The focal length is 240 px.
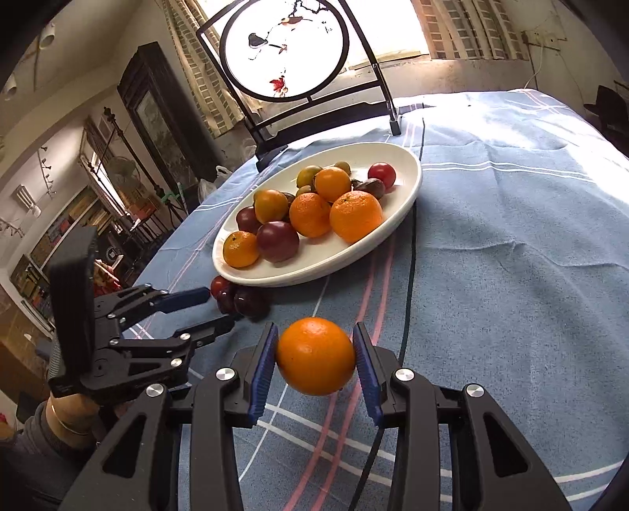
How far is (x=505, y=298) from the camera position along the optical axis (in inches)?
4.77

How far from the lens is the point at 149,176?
1754mm

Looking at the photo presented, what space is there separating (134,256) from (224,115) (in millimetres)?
3328

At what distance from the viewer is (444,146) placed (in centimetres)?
29.2

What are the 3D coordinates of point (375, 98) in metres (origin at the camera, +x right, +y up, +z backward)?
(0.295, 0.837, -0.961)

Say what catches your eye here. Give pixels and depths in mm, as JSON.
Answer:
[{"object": "orange", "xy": [316, 355], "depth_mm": 100}]

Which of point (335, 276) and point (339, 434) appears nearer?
point (339, 434)

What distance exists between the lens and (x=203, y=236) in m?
0.419

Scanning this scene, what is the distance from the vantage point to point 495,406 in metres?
0.054

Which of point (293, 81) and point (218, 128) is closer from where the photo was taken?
point (293, 81)

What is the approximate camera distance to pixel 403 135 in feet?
1.242

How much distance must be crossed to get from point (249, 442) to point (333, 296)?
12.8cm

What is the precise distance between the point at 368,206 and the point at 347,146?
0.189 metres

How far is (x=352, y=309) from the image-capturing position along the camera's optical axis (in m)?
0.175

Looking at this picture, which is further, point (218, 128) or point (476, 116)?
point (218, 128)

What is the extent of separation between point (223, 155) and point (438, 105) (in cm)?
154.0

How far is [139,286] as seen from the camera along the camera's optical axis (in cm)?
20.8

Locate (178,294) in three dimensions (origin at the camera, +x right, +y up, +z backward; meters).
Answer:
(-0.135, -0.026, -0.210)
